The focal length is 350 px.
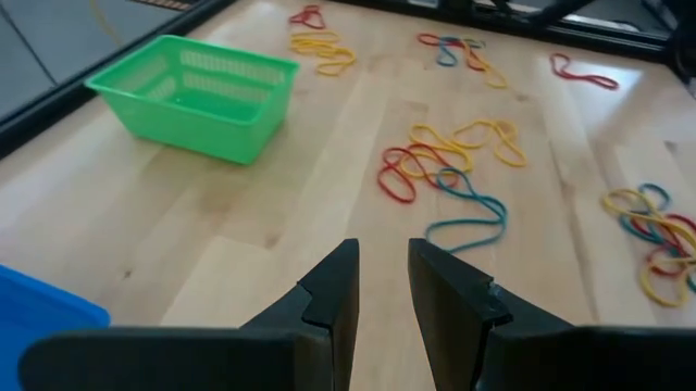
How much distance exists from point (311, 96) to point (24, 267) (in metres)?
0.298

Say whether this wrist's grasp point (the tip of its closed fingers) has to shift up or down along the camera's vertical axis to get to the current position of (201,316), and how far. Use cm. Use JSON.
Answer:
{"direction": "down", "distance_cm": 5.6}

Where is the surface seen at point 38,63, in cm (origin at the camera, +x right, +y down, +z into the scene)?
(-171.1, -74.3, 191.4)

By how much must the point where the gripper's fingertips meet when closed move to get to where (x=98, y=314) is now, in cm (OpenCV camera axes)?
(-12.8, 3.5, 5.4)

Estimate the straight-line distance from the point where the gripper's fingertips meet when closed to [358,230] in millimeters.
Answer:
172

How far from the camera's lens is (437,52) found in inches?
20.67

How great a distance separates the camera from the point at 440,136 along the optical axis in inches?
14.97

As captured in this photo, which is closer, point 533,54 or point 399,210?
point 399,210

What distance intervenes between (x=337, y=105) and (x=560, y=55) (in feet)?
1.332

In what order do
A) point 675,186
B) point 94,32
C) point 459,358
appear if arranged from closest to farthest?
1. point 459,358
2. point 675,186
3. point 94,32

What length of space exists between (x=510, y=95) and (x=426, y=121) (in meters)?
0.144

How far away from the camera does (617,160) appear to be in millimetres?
381

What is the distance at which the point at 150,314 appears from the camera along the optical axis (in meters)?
0.221

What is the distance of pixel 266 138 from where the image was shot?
33.5 centimetres

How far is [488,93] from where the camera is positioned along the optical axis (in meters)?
0.454

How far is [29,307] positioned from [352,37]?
1.621 feet

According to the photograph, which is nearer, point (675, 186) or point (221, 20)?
point (675, 186)

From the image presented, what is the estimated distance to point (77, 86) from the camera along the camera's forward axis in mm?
351

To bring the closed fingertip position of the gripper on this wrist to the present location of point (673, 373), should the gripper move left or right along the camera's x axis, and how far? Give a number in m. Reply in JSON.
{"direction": "right", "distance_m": 0.022}

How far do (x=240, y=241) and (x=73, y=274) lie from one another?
110 mm

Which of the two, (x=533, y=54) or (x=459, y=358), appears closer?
(x=459, y=358)

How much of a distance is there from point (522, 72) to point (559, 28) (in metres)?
0.177

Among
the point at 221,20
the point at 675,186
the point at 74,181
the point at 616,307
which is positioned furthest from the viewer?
the point at 221,20

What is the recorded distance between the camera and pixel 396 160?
346 mm

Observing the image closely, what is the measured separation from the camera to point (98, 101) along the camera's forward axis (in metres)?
0.365

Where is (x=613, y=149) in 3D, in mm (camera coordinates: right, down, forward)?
(298, -56, 395)

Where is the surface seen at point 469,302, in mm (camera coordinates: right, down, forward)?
(22, 19, 66)
